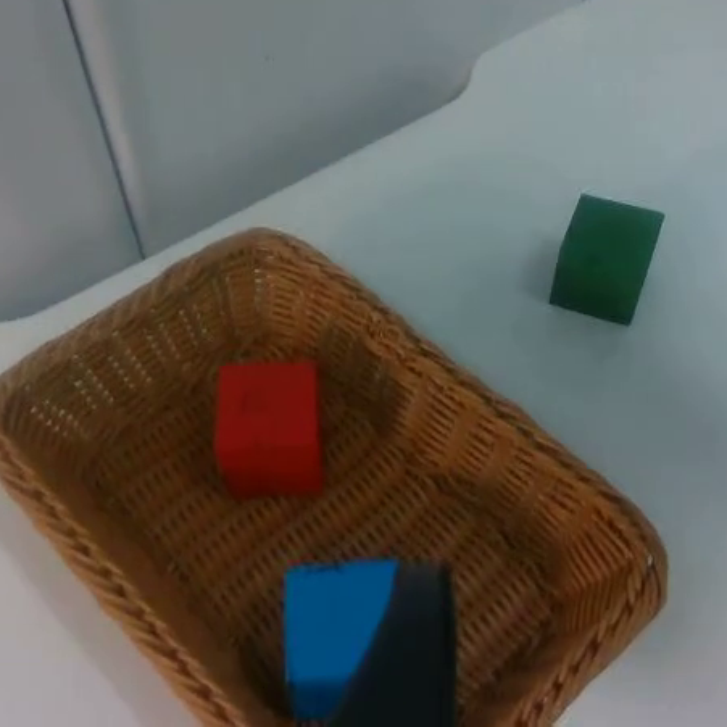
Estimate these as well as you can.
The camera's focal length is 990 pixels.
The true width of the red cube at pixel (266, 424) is 4.9 cm.
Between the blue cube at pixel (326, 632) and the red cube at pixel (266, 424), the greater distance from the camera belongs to the red cube.
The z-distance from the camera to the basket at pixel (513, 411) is 46.8 cm.
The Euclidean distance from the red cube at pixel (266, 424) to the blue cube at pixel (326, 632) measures 10.6 cm.
